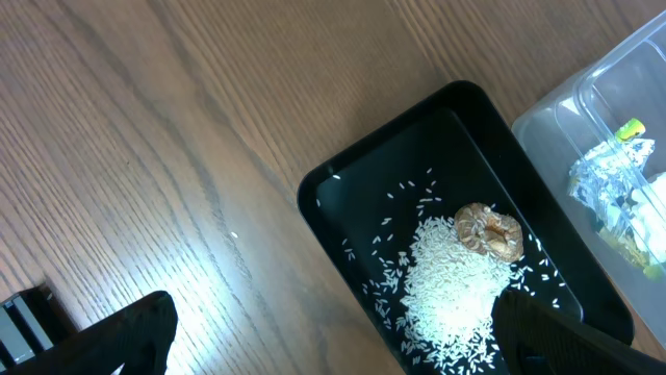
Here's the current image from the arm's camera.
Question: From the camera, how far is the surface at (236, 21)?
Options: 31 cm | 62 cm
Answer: 31 cm

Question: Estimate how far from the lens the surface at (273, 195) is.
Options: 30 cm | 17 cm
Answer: 30 cm

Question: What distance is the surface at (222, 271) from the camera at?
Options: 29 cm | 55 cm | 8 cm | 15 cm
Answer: 29 cm

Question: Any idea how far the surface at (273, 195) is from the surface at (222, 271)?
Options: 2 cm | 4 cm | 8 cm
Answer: 8 cm

